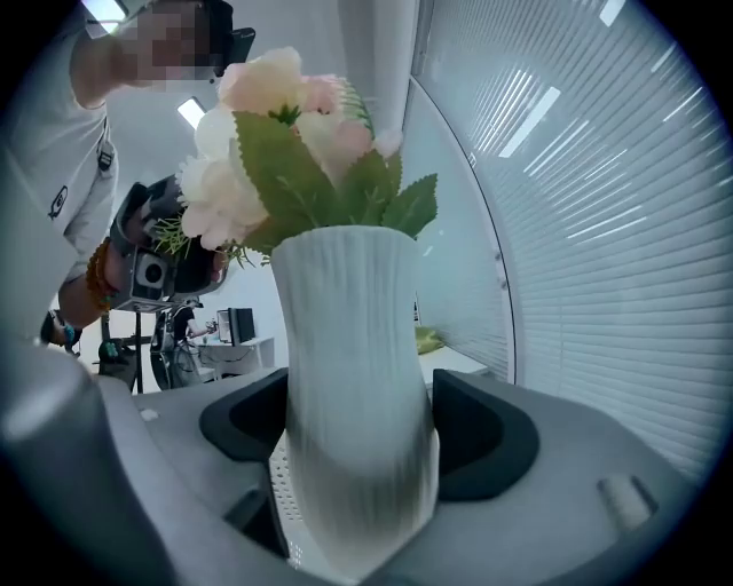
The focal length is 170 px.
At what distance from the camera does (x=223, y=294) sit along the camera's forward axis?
8.842ft

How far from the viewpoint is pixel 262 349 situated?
98.63 inches

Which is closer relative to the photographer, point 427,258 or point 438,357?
point 438,357

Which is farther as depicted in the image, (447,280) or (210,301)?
(210,301)

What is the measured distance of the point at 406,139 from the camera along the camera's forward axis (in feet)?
3.48

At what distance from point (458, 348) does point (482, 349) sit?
0.22 meters

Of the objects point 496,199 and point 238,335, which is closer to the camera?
point 496,199

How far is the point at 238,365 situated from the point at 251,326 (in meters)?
0.70

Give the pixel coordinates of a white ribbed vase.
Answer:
(354, 379)

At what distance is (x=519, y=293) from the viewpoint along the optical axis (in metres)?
0.44

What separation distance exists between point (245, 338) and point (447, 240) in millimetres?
2812

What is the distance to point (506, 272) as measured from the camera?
1.584 ft

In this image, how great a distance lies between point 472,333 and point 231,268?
3.66m

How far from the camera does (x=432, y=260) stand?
1.08 m

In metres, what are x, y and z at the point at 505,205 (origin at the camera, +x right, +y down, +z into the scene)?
(0.452, -0.278, 0.433)

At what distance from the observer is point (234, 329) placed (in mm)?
1879

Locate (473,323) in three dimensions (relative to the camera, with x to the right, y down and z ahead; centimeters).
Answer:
(49.0, 14.5, 70.3)

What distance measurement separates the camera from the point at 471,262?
672 mm

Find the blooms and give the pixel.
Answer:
(331,144)
